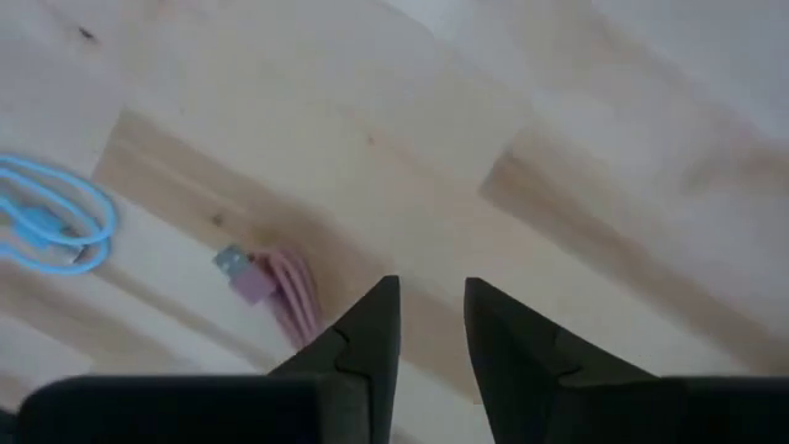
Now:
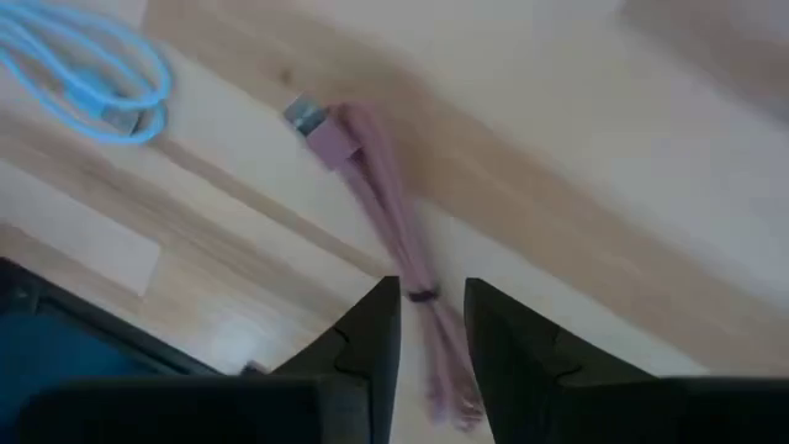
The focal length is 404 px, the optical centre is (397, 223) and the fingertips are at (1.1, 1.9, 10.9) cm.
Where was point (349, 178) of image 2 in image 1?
[272, 309]
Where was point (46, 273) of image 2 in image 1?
out of view
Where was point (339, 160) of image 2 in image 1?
[263, 296]
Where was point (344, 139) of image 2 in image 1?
[267, 280]
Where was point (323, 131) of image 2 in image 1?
[248, 274]
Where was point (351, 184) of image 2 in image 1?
[275, 314]
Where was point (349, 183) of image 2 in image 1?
[272, 313]
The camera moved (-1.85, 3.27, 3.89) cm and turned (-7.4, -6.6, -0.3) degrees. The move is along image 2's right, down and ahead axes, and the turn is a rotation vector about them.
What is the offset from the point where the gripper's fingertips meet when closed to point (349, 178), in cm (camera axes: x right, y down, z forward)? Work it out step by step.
Match in image 1: (272, 309)
Lens distortion: small
Without the rotation = (272, 309) rotated by (7.4, 6.6, 0.3) degrees = (323, 253)
Parallax in y = 253 - 178 = 75 px
Pixels from centre = 253 - 223 = 30 px
Depth = (focal length * move down - pixels from centre * move ahead) / parallax = (404 * 3.27 - 30 * 3.89) / 75 = (1321.08 - 116.7) / 75 = 1204.38 / 75 = 16.1 cm
Right of the camera = (x - centre x) * depth / focal length = (349 - 397) * 16.1 / 404 = -1.9 cm
Down from the camera = (y - centre y) * depth / focal length = (178 - 223) * 16.1 / 404 = -1.8 cm
From the fingertips = (right, down, depth) - fingertips = (-1.9, -1.8, 16.1) - (1.1, 1.9, 10.9) = (-3.0, -3.7, 5.2) cm
Is that point where the fingertips would close? no
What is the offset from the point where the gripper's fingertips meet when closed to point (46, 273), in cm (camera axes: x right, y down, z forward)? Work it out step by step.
Match in image 1: out of view, so can't triangulate
Depth by eye: about 23.0 cm
Right of the camera: about -20.3 cm
Down from the camera: about 2.9 cm
From the fingertips = (right, down, depth) - fingertips = (-20.3, 2.9, 23.0) - (1.1, 1.9, 10.9) = (-21.4, 1.0, 12.1) cm
Is that point where the fingertips would close? no
